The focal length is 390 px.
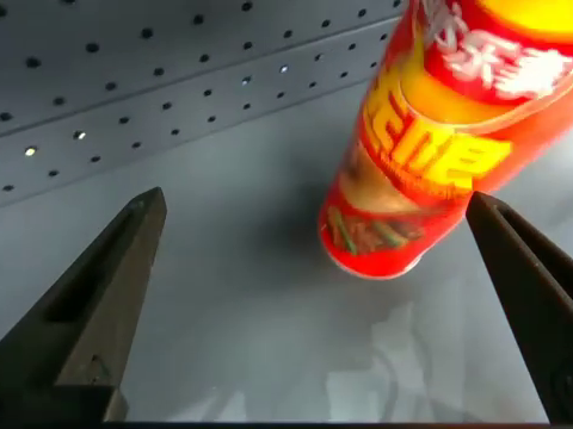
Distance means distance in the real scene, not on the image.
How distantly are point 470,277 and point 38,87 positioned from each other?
0.828 feet

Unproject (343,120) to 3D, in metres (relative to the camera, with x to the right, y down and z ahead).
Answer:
(0.041, -0.065, 0.272)

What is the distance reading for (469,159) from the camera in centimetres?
12.1

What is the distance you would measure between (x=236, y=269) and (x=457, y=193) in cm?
12.9

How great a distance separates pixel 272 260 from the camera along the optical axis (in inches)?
8.83

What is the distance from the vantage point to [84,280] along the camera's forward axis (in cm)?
8.7

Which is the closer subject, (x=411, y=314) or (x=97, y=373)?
(x=97, y=373)

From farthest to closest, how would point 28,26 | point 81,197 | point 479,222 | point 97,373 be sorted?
point 81,197
point 28,26
point 479,222
point 97,373

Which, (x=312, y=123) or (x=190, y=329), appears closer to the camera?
(x=190, y=329)

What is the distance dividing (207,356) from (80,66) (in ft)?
0.52

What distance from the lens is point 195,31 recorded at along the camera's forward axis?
0.654 ft

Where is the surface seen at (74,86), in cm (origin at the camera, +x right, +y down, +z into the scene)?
(-10.8, -6.5, 19.9)

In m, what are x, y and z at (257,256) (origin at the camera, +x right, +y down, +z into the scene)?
(-0.016, 0.025, 0.225)

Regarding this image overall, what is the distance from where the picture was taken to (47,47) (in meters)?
0.18

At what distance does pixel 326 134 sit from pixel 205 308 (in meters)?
0.14

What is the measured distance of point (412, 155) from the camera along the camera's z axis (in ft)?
0.43

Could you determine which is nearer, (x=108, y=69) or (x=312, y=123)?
(x=108, y=69)

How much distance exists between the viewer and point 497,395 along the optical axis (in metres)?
0.19

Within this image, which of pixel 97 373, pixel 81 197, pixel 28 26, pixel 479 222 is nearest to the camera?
pixel 97 373

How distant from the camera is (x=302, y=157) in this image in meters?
0.26

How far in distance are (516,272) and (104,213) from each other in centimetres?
21.9

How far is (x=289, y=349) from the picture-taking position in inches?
7.93

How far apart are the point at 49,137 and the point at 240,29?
0.398 ft
